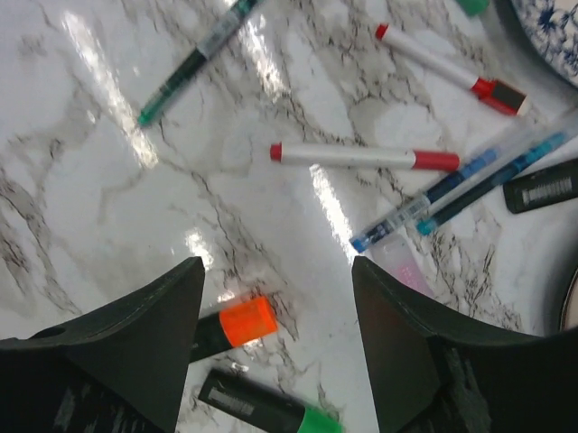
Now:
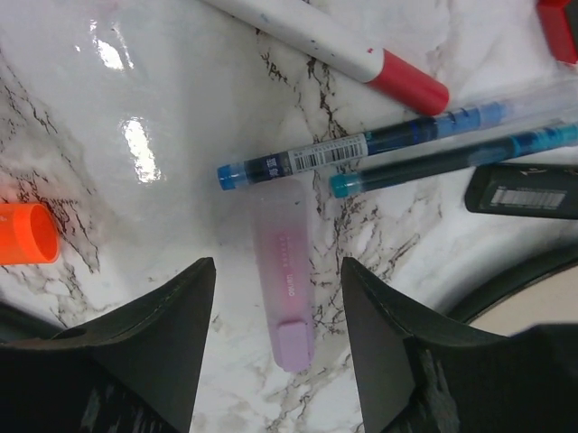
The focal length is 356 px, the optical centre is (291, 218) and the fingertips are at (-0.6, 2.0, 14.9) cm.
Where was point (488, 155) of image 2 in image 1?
[502, 176]
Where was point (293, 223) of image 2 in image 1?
[406, 259]
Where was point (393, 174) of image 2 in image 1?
[451, 209]
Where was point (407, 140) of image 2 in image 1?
[449, 187]
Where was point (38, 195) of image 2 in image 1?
[260, 293]
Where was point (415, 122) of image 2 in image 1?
[448, 176]
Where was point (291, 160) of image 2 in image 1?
[390, 222]
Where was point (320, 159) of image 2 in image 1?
[405, 215]
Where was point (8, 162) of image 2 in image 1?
[245, 279]
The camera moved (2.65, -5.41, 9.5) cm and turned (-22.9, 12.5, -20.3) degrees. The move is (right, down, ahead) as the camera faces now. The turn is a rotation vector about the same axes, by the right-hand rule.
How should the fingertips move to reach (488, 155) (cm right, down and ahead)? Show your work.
Match in image 1: (502, 176)
Lens distortion: small
Without the rotation = (502, 176) rotated by (22.9, -12.5, 20.3) degrees = (448, 98)
Disparity in y = 98 − 155 = -57 px
Pixels from centre = 98 − 218 = -120 px
Depth = (focal length × move down − pixels from centre × move ahead) ÷ disparity = (356 × (-5.41) − (-120) × 9.5) ÷ (-57) = (-1925.96 − (-1140)) ÷ (-57) = -785.96 ÷ (-57) = 13.8 cm
Right of the camera = (x − centre x) × depth ÷ focal length = (488 − 291) × 13.8 ÷ 356 = 7.6 cm
Down from the camera = (y − centre y) × depth ÷ focal length = (155 − 218) × 13.8 ÷ 356 = -2.4 cm
Offset = (right, down, depth) − fingertips = (7.6, -2.4, 13.8) − (-0.6, 2.0, 14.9) = (8.2, -4.4, -1.1) cm
Is that point where the fingertips would close? no
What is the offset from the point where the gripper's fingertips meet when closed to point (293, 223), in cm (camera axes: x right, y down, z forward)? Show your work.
Match in image 1: (406, 259)
Lens distortion: small
Without the rotation = (406, 259) rotated by (22.9, -12.5, 20.3) degrees = (331, 141)
Disparity in y = 141 − 223 = -82 px
Pixels from centre = 141 − 218 = -77 px
Depth = (focal length × move down − pixels from centre × move ahead) ÷ disparity = (356 × (-5.41) − (-77) × 9.5) ÷ (-82) = (-1925.96 − (-731.5)) ÷ (-82) = -1194.46 ÷ (-82) = 14.6 cm
Right of the camera = (x − centre x) × depth ÷ focal length = (293 − 291) × 14.6 ÷ 356 = 0.1 cm
Down from the camera = (y − centre y) × depth ÷ focal length = (223 − 218) × 14.6 ÷ 356 = 0.2 cm
Offset = (right, down, depth) − fingertips = (0.1, 0.2, 14.6) − (-0.6, 2.0, 14.9) = (0.7, -1.8, -0.3) cm
Is that point where the fingertips would close? maybe
